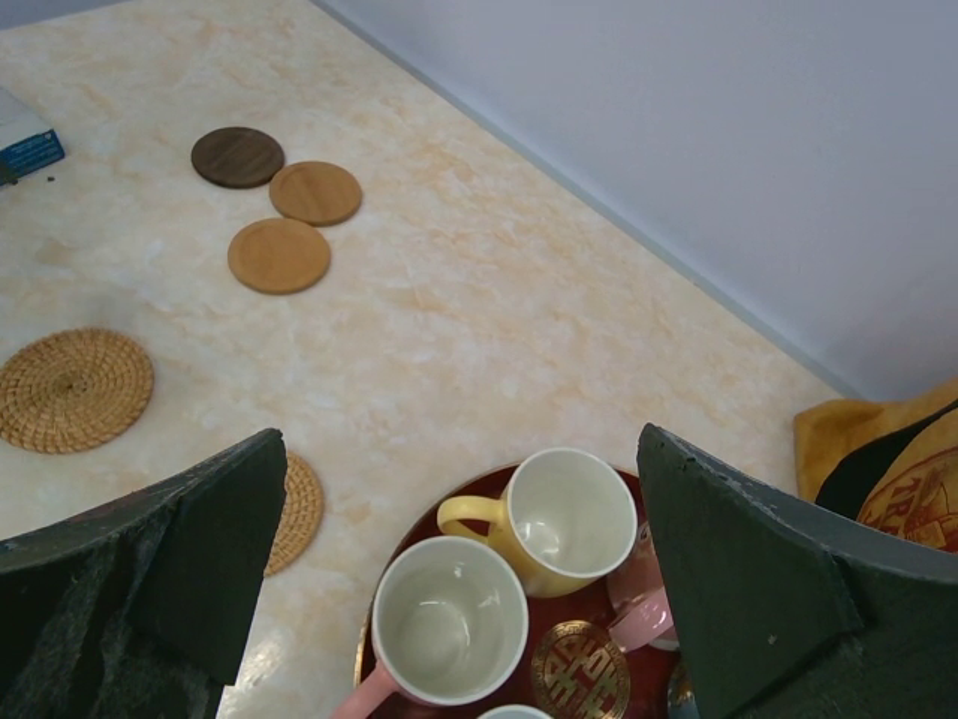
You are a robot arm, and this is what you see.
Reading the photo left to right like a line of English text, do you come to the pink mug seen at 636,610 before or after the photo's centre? after
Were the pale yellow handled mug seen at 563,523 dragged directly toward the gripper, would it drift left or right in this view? left
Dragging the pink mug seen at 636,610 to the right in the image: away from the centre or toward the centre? away from the centre
